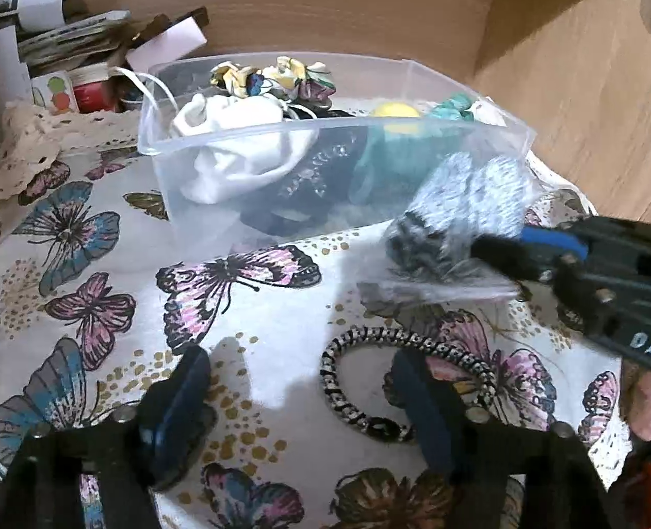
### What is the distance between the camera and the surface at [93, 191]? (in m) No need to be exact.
about 0.17 m

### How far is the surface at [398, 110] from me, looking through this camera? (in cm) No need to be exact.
about 23 cm

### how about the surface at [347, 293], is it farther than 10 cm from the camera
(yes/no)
yes

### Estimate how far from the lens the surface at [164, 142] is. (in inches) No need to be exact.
about 4 in

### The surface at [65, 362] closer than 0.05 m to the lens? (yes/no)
no

